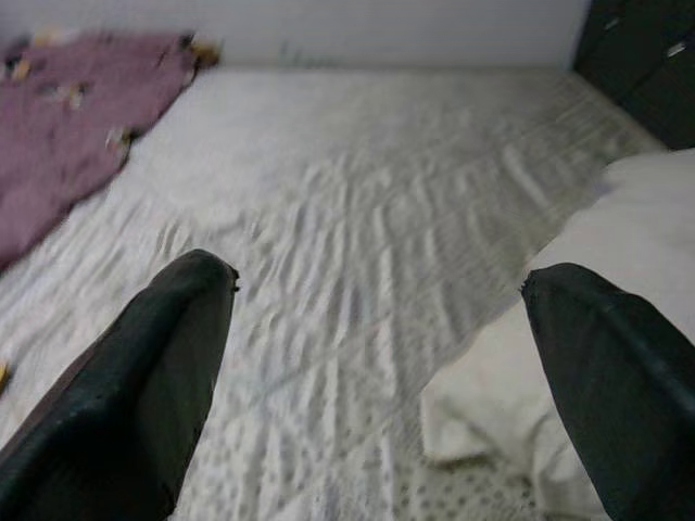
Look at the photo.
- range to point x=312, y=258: 0.633 meters.
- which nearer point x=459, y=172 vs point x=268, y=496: Point x=268, y=496.
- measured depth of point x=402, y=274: 0.608 meters.
